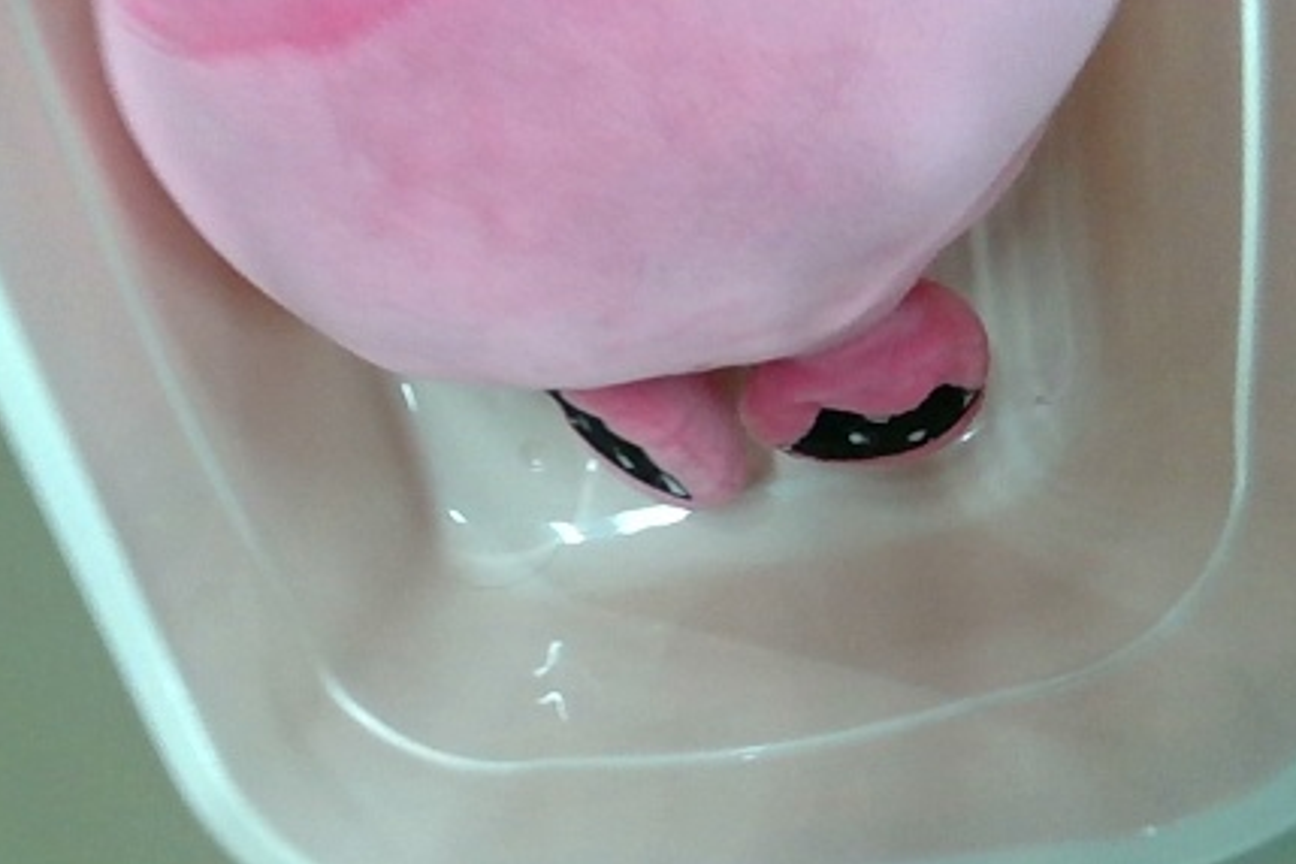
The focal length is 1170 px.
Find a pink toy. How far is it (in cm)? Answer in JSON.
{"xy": [614, 107], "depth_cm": 16.7}
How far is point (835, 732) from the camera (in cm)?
25.0
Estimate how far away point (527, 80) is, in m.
0.167
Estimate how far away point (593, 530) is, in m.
0.313
